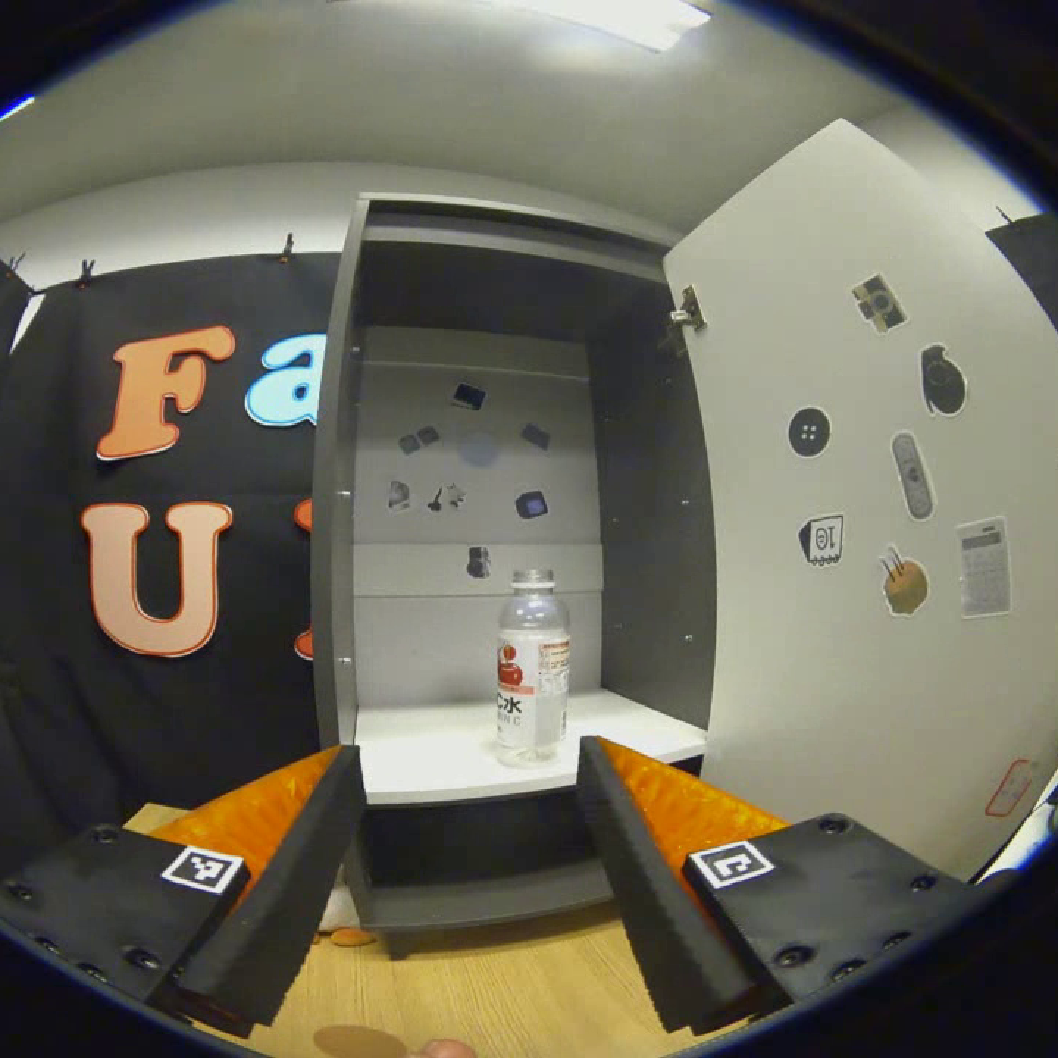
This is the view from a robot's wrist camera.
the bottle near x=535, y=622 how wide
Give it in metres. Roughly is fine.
Somewhere near 0.06 m.
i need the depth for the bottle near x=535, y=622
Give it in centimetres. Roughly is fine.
It's roughly 38 cm from the lens.
